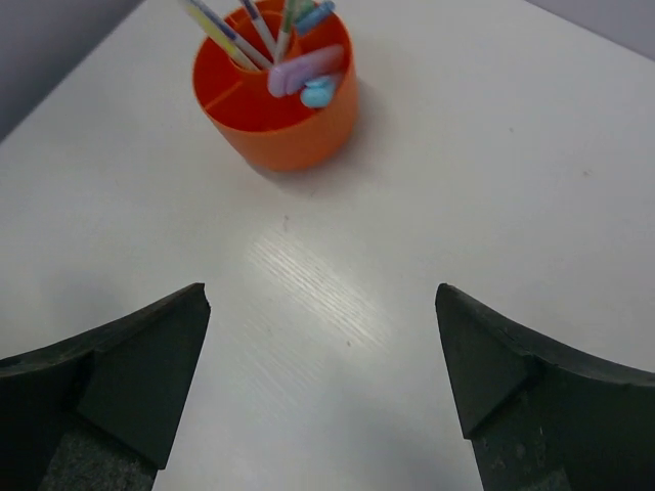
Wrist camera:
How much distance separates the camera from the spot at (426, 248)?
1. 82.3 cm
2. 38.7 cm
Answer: 2. 38.7 cm
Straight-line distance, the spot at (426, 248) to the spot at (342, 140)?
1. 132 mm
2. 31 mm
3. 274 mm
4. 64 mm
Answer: 1. 132 mm
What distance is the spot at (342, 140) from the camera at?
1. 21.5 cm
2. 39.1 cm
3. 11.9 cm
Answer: 2. 39.1 cm
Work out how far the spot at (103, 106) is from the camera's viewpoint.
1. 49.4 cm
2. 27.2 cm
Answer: 1. 49.4 cm
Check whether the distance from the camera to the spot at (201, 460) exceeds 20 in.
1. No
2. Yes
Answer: 1. No
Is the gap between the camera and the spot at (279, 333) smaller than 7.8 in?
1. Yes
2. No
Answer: 2. No
